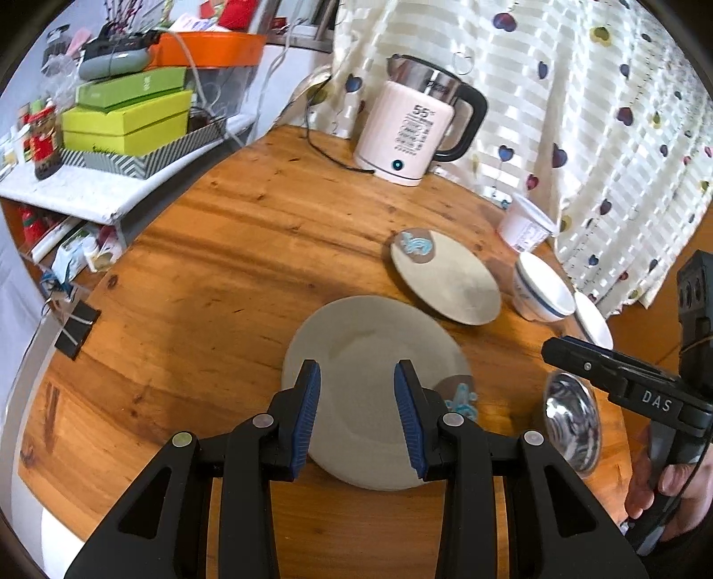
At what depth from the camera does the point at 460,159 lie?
560 millimetres

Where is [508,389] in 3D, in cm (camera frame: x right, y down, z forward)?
(16.0, 9.5, 24.1)

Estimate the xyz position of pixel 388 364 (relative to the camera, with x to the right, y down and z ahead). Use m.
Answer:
(0.027, 0.053, 0.212)

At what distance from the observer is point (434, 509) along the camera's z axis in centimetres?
14.8

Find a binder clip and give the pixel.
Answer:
(76, 325)

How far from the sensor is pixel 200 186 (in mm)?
289

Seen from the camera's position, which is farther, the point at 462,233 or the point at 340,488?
the point at 462,233

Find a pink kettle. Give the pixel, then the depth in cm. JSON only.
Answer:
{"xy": [415, 134], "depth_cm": 39.5}

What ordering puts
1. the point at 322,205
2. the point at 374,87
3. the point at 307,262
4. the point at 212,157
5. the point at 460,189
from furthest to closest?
the point at 460,189 > the point at 374,87 > the point at 212,157 > the point at 322,205 > the point at 307,262

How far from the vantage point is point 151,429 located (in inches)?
4.92

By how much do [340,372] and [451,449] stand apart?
13.3 centimetres

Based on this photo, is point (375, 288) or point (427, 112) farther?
point (427, 112)

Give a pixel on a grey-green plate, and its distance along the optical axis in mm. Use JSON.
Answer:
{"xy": [374, 356], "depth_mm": 212}

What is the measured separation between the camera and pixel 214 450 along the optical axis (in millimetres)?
67

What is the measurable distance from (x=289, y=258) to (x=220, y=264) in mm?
68

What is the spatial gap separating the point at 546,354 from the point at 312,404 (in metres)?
0.156

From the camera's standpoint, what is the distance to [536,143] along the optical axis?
51.1 centimetres

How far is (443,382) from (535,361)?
17.5cm

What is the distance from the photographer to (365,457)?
6.17 inches

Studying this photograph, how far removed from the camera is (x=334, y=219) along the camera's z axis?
0.325m

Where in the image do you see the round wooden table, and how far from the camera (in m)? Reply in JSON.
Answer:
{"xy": [223, 276], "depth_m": 0.219}
